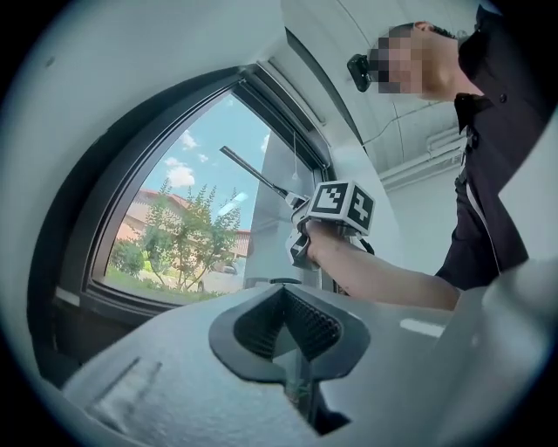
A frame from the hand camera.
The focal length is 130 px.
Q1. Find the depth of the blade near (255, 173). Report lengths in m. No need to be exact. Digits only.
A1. 0.31

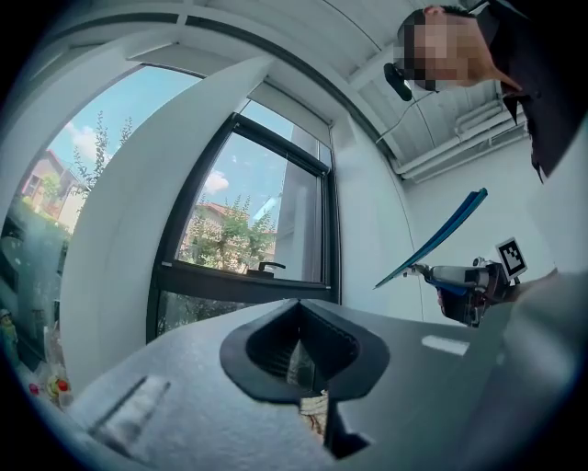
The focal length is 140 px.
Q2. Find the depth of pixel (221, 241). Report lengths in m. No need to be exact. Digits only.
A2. 0.55

